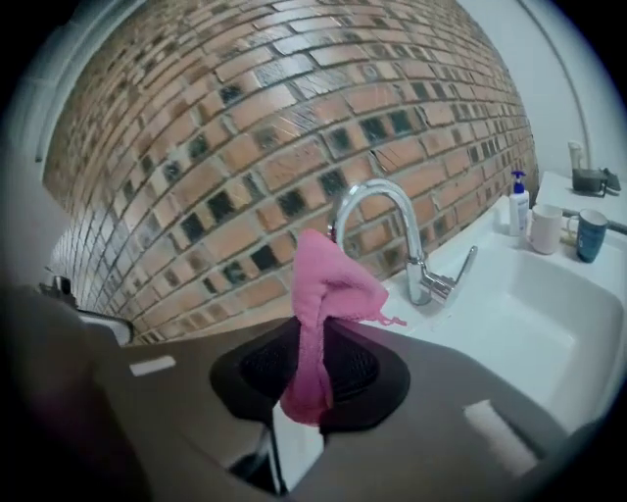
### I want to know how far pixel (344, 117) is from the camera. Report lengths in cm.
20.6 centimeters

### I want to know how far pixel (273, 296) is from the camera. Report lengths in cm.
29.6 centimeters

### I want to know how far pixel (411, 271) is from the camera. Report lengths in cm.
23.2 centimeters

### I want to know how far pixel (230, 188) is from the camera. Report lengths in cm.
22.4 centimeters

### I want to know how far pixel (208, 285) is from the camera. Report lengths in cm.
27.4 centimeters

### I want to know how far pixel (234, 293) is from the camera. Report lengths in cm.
28.5 centimeters

